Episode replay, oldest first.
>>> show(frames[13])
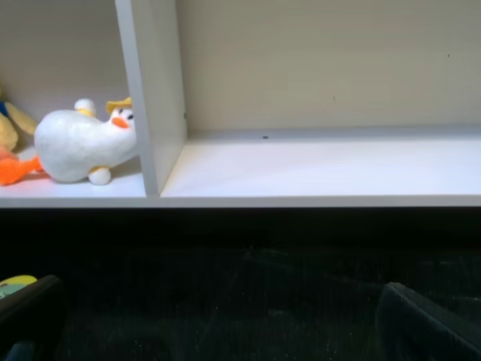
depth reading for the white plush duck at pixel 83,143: 35.0 cm
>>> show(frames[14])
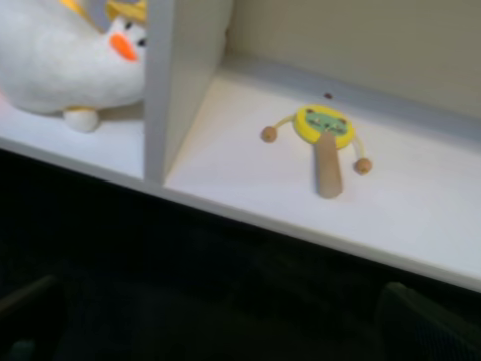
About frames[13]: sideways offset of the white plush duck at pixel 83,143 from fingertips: 16.6 cm to the left
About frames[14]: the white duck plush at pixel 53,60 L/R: left
